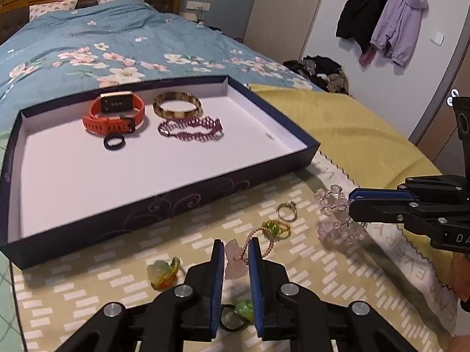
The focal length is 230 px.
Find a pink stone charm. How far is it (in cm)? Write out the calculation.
Pixel: (237, 269)
Edges: (236, 240), (236, 279)
Size in pixels = 279 - 240 = 39 px
True size ≈ 2.3 cm
Depth = focal length · true size / size in pixels = 230 · 2.3 / 39 = 13.6 cm
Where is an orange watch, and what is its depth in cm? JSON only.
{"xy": [115, 102], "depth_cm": 23.5}
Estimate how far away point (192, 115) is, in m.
0.267
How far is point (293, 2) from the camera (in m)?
1.612
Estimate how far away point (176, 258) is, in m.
0.136
